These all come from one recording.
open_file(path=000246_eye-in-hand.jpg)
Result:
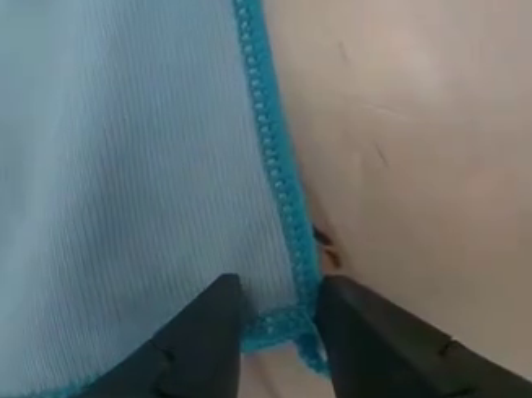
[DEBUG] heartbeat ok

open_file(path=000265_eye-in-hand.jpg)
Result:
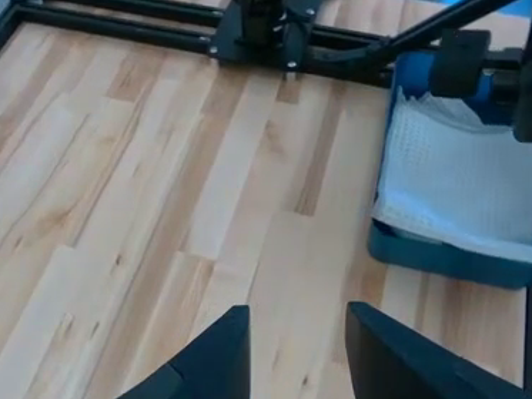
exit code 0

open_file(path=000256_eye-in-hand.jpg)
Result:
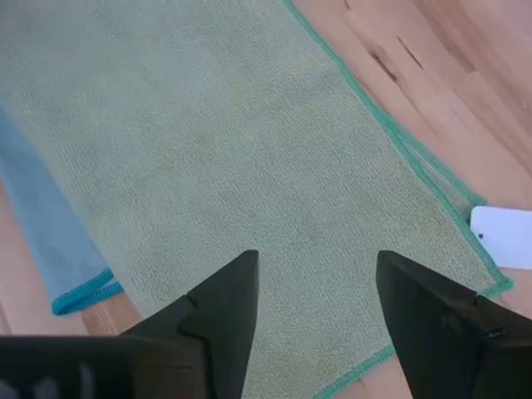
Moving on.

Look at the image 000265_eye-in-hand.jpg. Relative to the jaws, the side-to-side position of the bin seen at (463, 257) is nineteen centimetres to the right.
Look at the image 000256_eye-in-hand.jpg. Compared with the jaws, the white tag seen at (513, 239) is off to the right.
